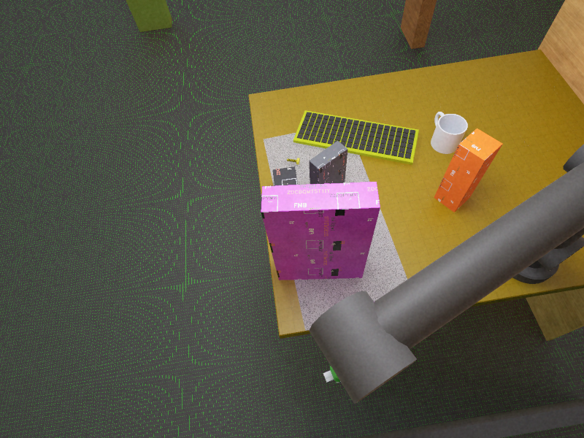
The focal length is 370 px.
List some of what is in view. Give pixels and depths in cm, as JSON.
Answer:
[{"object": "box", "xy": [329, 165], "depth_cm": 90.0}, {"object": "keyboard", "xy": [358, 136], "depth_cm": 112.3}, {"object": "mug", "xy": [444, 139], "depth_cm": 104.7}]

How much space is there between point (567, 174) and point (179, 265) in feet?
5.21

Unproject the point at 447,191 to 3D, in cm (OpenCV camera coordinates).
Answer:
(39.9, -7.0, 95.9)

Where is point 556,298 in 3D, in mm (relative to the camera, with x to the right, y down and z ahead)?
(999, 299, 1414)

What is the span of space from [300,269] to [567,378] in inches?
50.68

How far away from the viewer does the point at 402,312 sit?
466 millimetres

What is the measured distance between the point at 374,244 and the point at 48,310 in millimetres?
1572

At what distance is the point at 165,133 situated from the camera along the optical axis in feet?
7.35

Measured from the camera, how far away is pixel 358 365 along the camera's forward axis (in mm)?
440

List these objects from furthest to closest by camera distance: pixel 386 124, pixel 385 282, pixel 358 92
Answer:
pixel 358 92 → pixel 386 124 → pixel 385 282

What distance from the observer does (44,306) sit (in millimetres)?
1730

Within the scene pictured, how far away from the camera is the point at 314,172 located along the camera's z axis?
908mm

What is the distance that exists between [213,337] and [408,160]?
43.03 inches

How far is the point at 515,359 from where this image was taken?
1486 mm

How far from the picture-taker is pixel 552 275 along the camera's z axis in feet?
2.81

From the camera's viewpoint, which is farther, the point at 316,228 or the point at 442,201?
the point at 442,201

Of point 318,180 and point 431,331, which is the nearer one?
point 431,331

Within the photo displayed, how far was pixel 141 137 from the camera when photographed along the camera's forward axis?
2.24m
